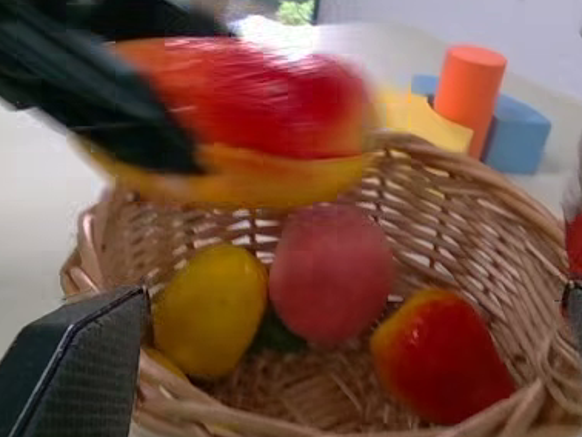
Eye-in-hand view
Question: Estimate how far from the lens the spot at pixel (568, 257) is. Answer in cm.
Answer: 15.1 centimetres.

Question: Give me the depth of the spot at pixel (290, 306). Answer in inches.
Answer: 10.9 inches.

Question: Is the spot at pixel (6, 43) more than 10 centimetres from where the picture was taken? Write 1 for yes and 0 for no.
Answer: 1

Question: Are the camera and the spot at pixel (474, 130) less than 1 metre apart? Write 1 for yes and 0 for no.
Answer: 1

